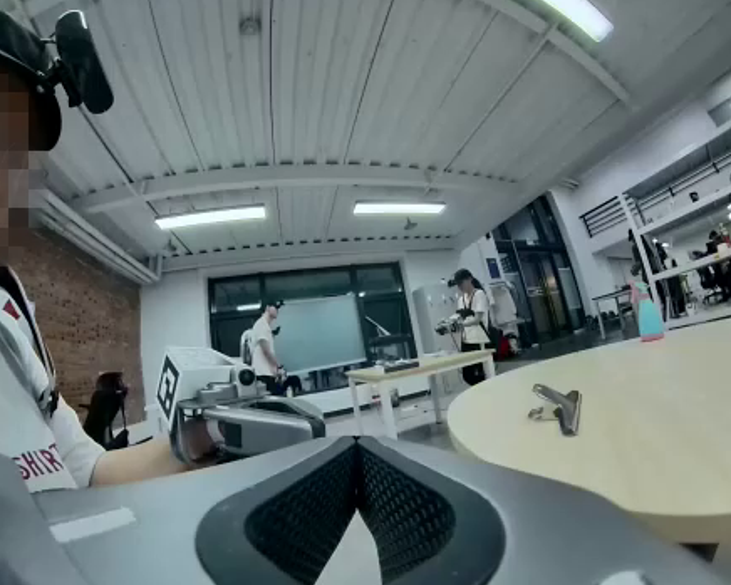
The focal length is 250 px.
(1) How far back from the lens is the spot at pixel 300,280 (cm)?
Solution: 431.9 centimetres.
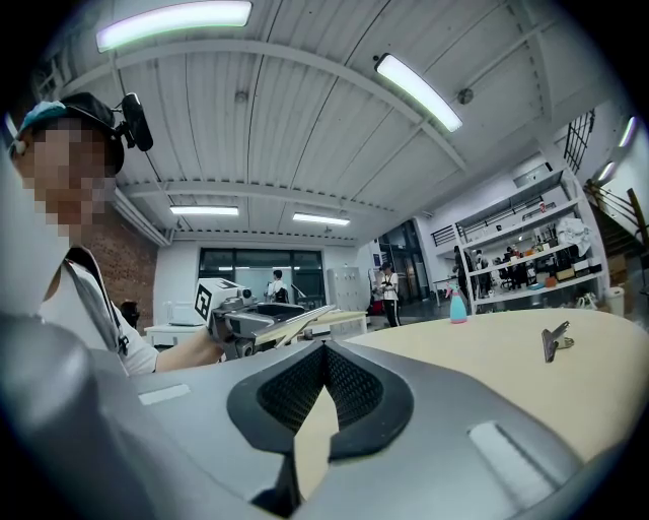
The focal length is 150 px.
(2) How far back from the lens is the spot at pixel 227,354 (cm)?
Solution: 19.6 centimetres.
